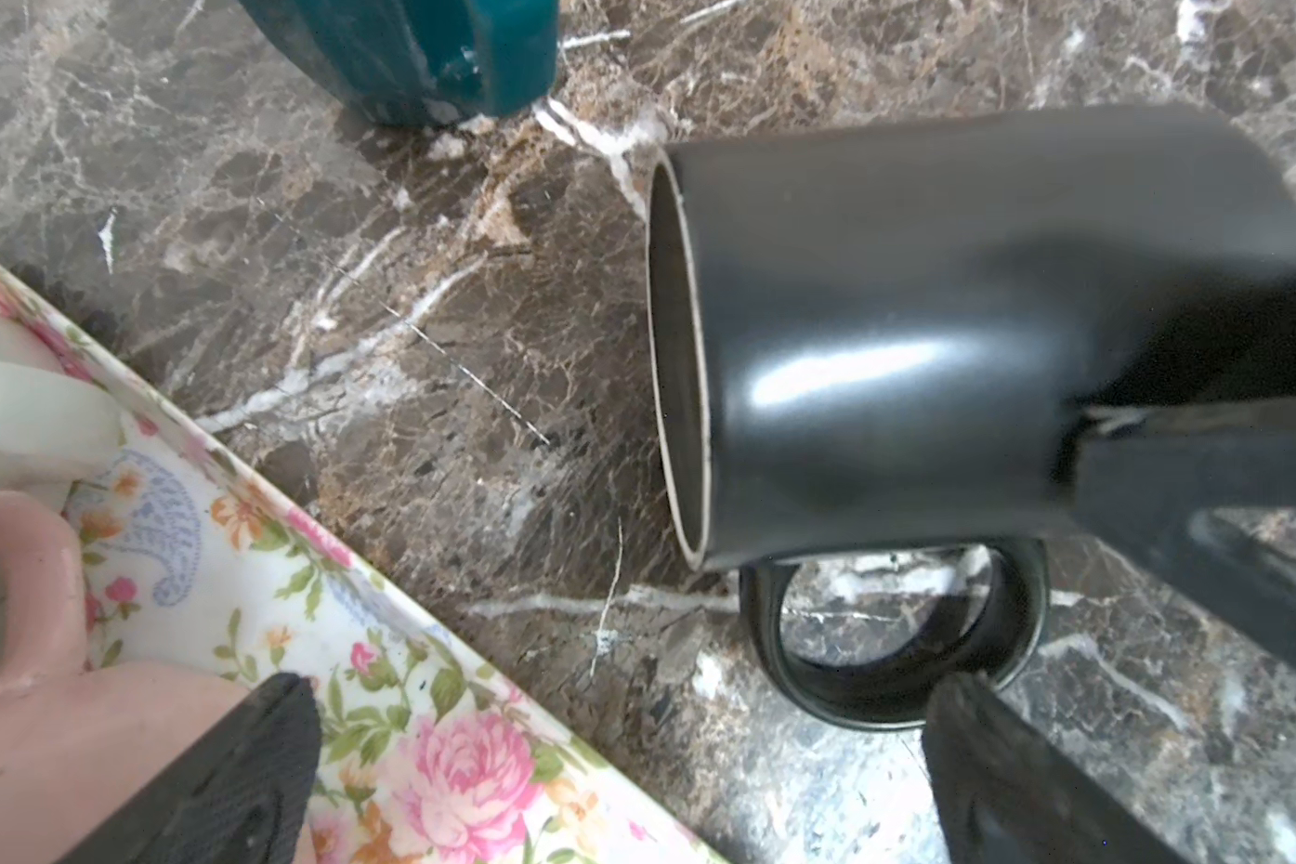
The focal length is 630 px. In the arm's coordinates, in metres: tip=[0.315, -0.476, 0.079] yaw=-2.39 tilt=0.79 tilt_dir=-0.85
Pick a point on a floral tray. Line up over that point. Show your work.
Floral tray: at (471, 810)
Going straight down, the gripper lands at: (615, 657)
Gap right in the picture ~ -0.033 m
Gap up in the picture ~ -0.029 m
Picture right, in the arm's axes = (cos(yaw), sin(yaw)) = (cos(-2.39), sin(-2.39)) = (-0.731, -0.683)
Picture up, in the arm's axes = (-sin(yaw), cos(yaw)) = (0.683, -0.731)
Move = gap right * picture right + gap up * picture up = -0.033 * (-0.731, -0.683) + (-0.029) * (0.683, -0.731) = (0.004, 0.044) m
Goal = tip + move = (0.315, -0.476) + (0.004, 0.044) = (0.319, -0.432) m
Distance to move = sqrt(0.004**2 + 0.044**2) = 0.044 m
Lined up before moving (within 0.02 m)? 0.044 >= 0.02, so no
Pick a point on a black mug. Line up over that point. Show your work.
Black mug: at (917, 288)
Going straight down, the gripper lands at: (615, 657)
Gap right in the picture ~ 0.043 m
Gap up in the picture ~ 0.056 m
Picture right, in the arm's axes = (cos(yaw), sin(yaw)) = (cos(-2.39), sin(-2.39)) = (-0.731, -0.683)
Picture up, in the arm's axes = (-sin(yaw), cos(yaw)) = (0.683, -0.731)
Move = gap right * picture right + gap up * picture up = 0.043 * (-0.731, -0.683) + 0.056 * (0.683, -0.731) = (0.007, -0.070) m
Goal = tip + move = (0.315, -0.476) + (0.007, -0.070) = (0.322, -0.546) m
Distance to move = sqrt(0.007**2 + (-0.070)**2) = 0.070 m
Lined up before moving (within 0.02 m)? 0.070 >= 0.02, so no
